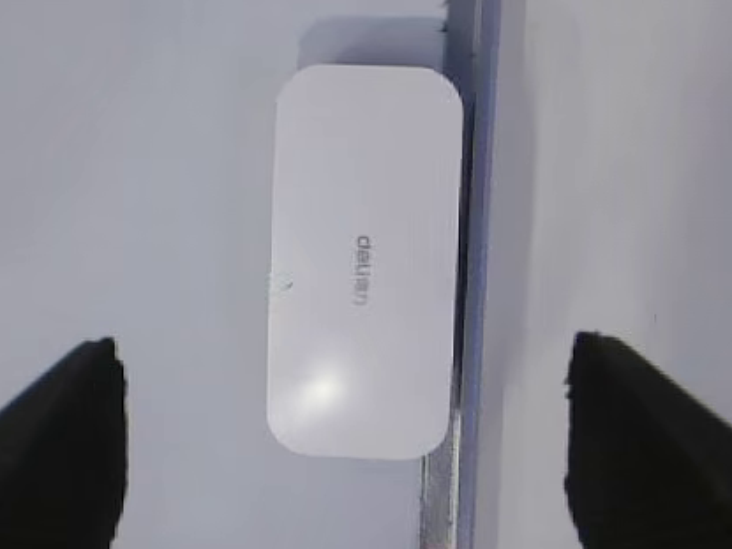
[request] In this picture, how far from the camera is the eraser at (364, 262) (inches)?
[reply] About 11.2 in.
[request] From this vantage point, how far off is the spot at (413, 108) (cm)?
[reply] About 28.0 cm.
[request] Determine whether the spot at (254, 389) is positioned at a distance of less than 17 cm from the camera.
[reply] No.
